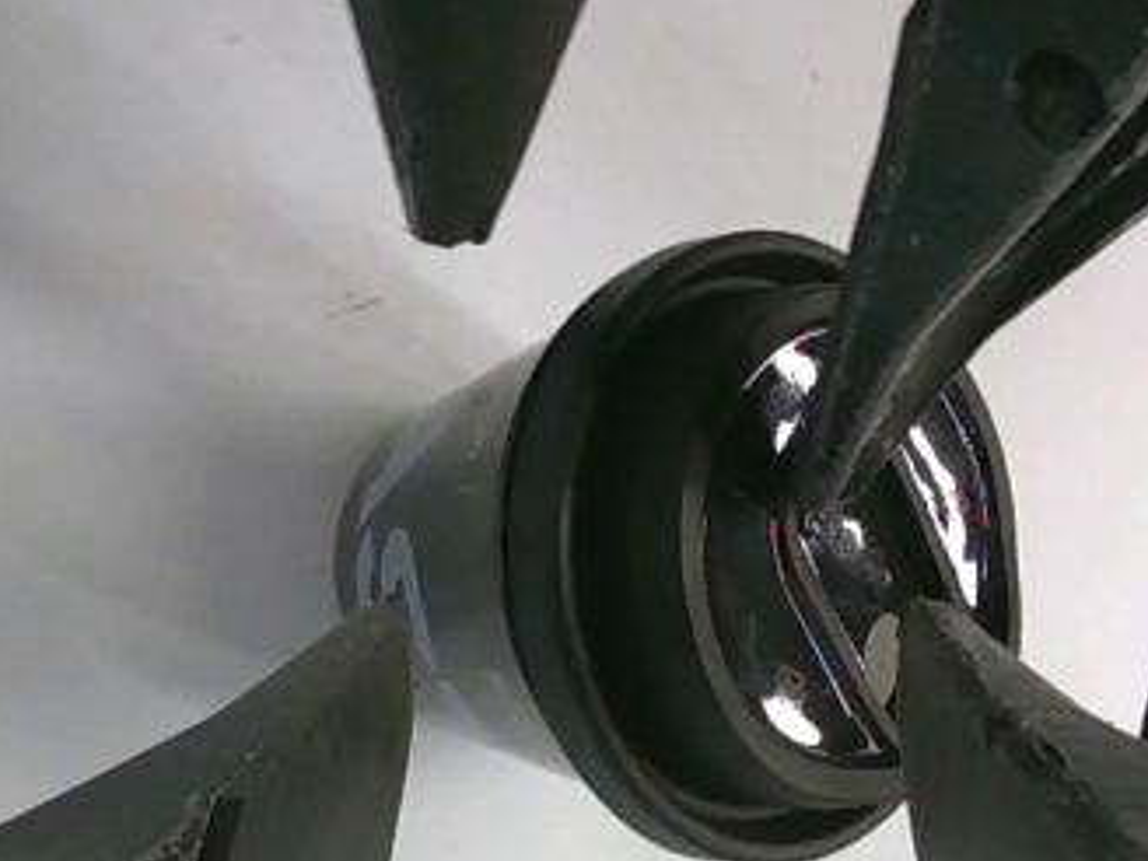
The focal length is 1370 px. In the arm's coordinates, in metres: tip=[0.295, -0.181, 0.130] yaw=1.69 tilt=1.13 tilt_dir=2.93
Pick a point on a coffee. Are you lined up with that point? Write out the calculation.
Coffee: pixel (589, 547)
Going straight down, the gripper lands at: (519, 650)
Error right in the picture: about 0.008 m
Error up in the picture: about 0.013 m
Picture right, in the arm's axes = (cos(yaw), sin(yaw)) = (cos(1.69), sin(1.69)) = (-0.119, 0.993)
Picture up, in the arm's axes = (-sin(yaw), cos(yaw)) = (-0.993, -0.119)
Move = error right * picture right + error up * picture up = 0.008 * (-0.119, 0.993) + 0.013 * (-0.993, -0.119) = (-0.014, 0.006) m
Target = tip + move = (0.295, -0.181) + (-0.014, 0.006) = (0.281, -0.175) m
Length of the move = sqrt((-0.014)^2 + 0.006^2) = 0.015 m
Lined up (within 0.02 m)? 0.015 < 0.02, so yes
